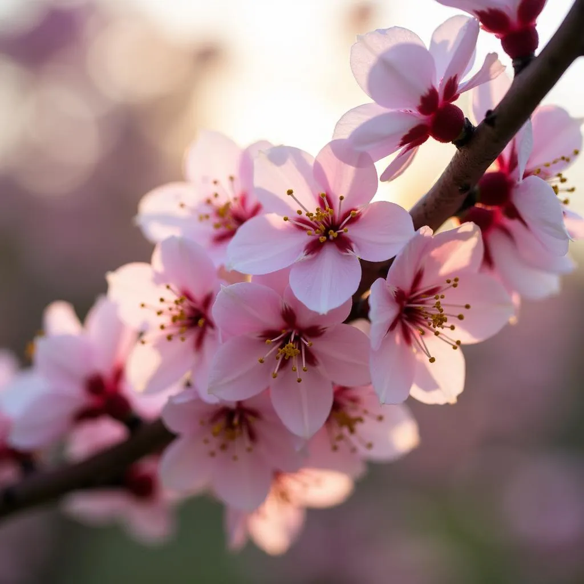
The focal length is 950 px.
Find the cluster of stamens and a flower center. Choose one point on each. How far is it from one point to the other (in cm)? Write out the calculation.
Cluster of stamens: at (322, 218), depth ≈ 18.4 cm
Flower center: at (428, 315), depth ≈ 18.6 cm
Offset in the image plane ≈ 2.8 cm
Depth offset = 18.6 - 18.4 = 0.2 cm
Straight-line distance = √(offset in the image plane² + depth offset²) = √(2.8² + 0.2²) = 2.8 cm
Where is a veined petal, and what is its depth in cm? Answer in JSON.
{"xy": [265, 245], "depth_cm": 18.0}
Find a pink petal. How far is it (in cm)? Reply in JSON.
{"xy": [393, 67], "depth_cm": 17.0}
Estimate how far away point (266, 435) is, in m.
0.205
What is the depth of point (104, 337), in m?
0.227
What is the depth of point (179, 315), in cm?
20.3
